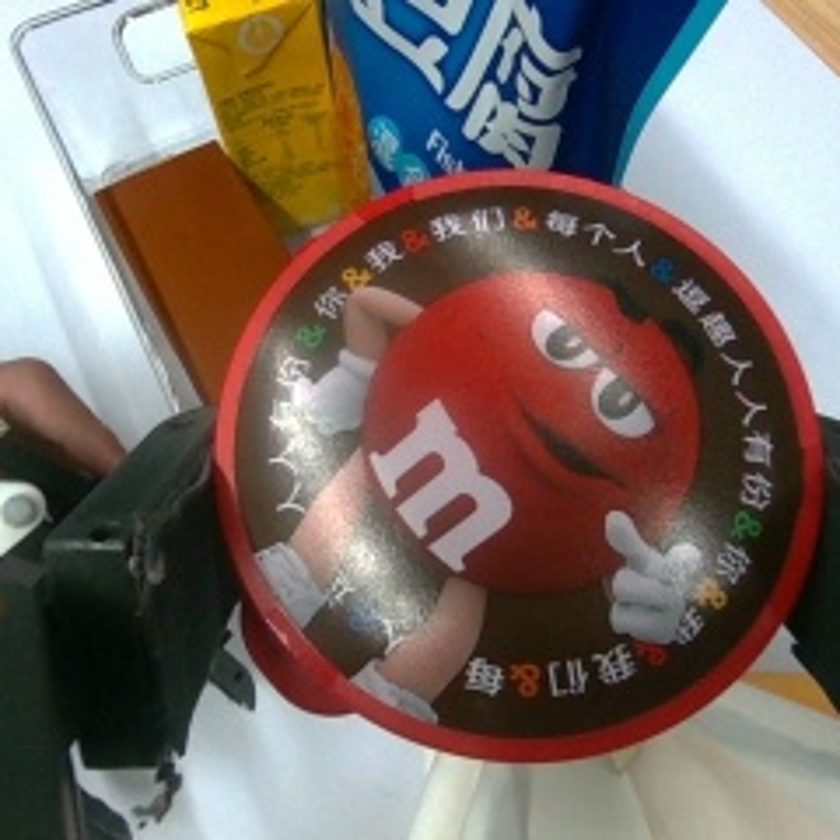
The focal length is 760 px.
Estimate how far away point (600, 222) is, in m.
0.087
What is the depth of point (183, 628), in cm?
7.6
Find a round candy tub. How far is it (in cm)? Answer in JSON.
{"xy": [519, 463], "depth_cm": 8.3}
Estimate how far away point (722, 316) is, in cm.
8.5
